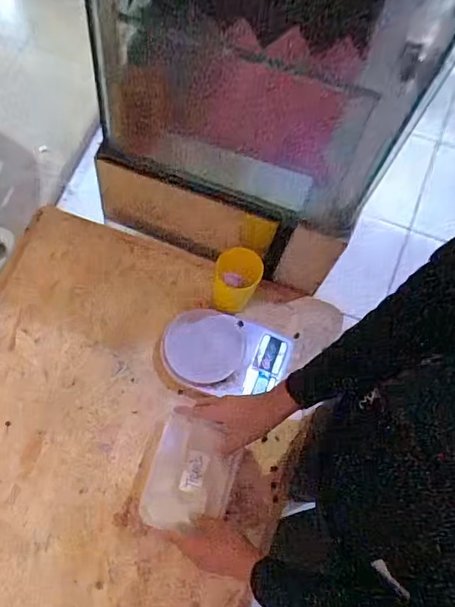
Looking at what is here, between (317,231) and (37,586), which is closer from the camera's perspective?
(37,586)

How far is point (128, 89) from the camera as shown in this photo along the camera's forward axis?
0.698 m

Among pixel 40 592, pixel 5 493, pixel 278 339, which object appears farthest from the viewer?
pixel 278 339

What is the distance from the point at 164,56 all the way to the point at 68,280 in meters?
0.352

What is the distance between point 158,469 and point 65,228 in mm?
465

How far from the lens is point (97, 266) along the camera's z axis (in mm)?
820

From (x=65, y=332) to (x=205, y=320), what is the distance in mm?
235

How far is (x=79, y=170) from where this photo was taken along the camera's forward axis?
172.6cm

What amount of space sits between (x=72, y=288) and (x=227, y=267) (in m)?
0.278

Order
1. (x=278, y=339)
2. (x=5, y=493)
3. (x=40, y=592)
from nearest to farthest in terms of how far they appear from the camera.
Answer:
(x=40, y=592)
(x=5, y=493)
(x=278, y=339)

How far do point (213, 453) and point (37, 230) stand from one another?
1.673 ft

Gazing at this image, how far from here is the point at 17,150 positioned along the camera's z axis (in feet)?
6.150

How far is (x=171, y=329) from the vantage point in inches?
29.07

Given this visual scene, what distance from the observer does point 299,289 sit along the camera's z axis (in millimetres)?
839

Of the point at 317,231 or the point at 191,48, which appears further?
the point at 317,231

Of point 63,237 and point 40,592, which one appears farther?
point 63,237

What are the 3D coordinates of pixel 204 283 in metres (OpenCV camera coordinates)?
(-0.046, -0.026, 0.836)

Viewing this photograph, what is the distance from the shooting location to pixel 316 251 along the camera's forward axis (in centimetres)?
77.1

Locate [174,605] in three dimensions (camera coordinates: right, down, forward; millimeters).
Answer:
(-70, 435, 582)

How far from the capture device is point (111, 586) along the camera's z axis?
0.579m

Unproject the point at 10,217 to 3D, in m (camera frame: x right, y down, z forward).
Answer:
(-0.781, -0.297, 1.639)

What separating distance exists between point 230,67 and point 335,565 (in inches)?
24.89

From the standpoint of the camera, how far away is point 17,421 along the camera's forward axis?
67.1 cm
